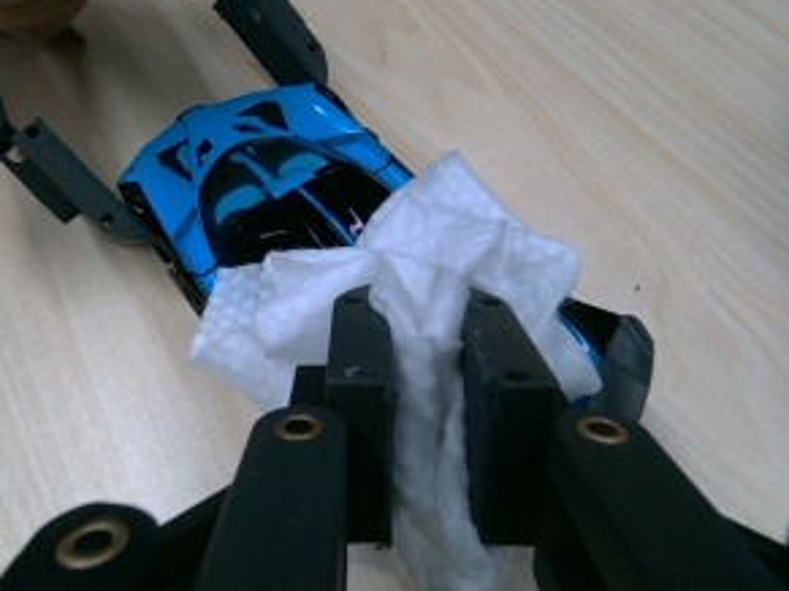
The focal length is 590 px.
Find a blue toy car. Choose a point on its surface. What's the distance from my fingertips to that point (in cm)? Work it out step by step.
Where the fingertips would meet: pixel (403, 324), depth ≈ 11.2 cm
Blue toy car: pixel (264, 177), depth ≈ 15.9 cm
Forward = object depth - fingertip depth = 15.9 - 11.2 = 4.7 cm
Right of the fingertips ≈ -3.4 cm
Down from the fingertips ≈ -3.7 cm
Straight-line distance = √(forward² + right² + down²) = √(4.7² + (-3.4)² + (-3.7)²) = 6.9 cm
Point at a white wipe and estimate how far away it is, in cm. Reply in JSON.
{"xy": [443, 242], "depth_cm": 10.2}
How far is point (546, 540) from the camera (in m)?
0.070
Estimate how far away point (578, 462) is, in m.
0.062
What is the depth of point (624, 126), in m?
0.193
